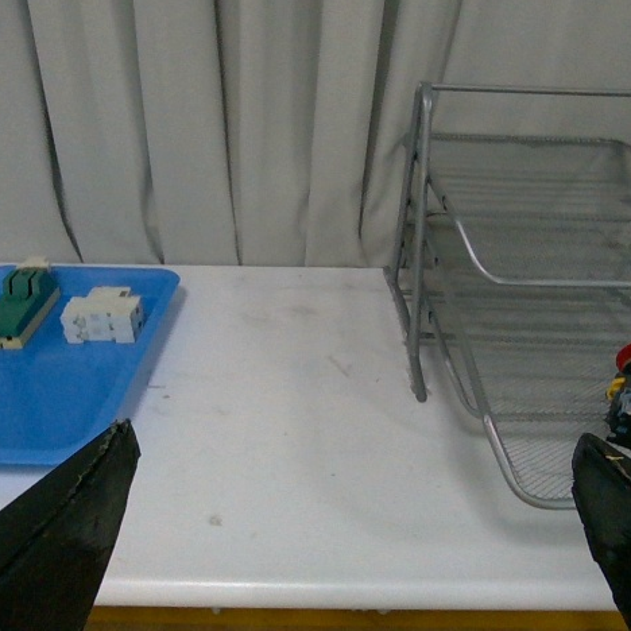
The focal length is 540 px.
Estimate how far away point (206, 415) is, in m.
0.49
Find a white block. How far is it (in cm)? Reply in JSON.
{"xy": [104, 318], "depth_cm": 55.6}
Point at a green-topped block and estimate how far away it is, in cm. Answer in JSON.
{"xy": [15, 304], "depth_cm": 58.0}
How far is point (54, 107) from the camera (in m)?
0.61
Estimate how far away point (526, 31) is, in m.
0.57
